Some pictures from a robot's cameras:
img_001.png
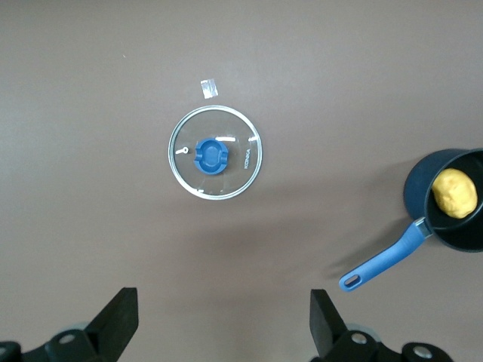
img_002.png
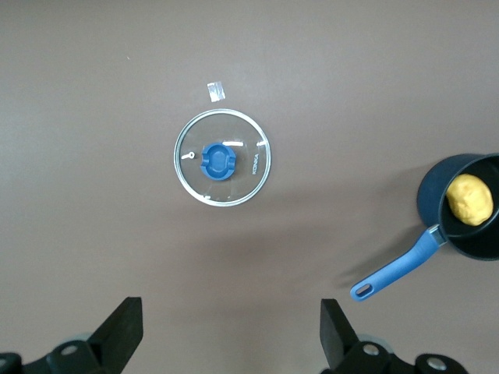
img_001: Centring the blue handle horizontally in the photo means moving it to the left.
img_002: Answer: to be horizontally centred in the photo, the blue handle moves left.
